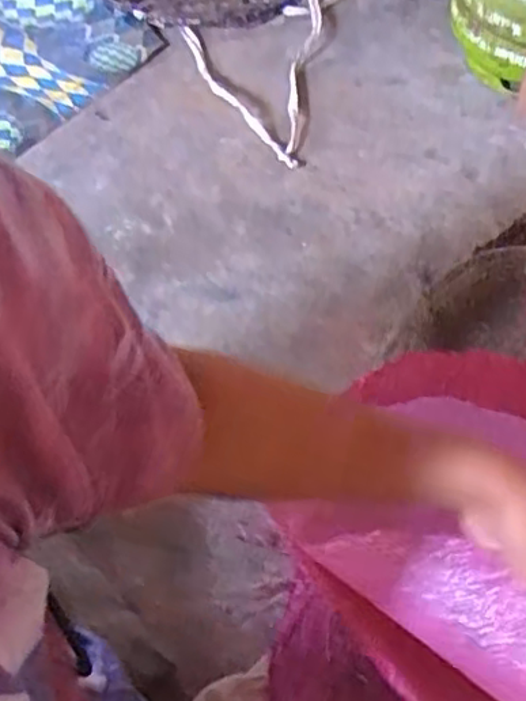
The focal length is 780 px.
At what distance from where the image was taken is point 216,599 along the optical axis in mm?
708

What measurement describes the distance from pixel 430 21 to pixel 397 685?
4.004 ft

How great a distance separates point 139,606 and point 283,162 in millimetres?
640

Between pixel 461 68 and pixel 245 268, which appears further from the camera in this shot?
pixel 461 68

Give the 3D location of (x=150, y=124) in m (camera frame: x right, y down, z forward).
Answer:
(-0.167, -0.335, 1.192)

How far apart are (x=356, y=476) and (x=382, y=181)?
2.196 ft

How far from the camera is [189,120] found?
3.860 ft

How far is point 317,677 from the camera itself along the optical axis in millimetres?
655

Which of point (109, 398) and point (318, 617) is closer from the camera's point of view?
point (109, 398)

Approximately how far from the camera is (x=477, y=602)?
49.9cm

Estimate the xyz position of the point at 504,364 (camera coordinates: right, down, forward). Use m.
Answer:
(0.268, 0.016, 0.855)

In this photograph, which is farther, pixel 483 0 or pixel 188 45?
pixel 188 45

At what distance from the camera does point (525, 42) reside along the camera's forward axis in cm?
110.0

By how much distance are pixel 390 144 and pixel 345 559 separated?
2.290 feet

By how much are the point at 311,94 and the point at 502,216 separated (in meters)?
0.385

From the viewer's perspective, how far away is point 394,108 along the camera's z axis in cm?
119.1

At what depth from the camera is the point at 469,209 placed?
1.020 metres

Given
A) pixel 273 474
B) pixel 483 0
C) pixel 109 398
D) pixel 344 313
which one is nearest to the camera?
pixel 109 398

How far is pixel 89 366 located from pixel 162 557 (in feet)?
1.720

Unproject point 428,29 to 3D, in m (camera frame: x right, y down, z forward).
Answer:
(0.295, -0.568, 1.405)

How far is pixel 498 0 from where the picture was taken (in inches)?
43.00

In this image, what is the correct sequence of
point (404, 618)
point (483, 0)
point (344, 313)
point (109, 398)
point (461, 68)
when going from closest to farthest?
point (109, 398) < point (404, 618) < point (344, 313) < point (483, 0) < point (461, 68)

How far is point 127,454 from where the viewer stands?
0.313 meters
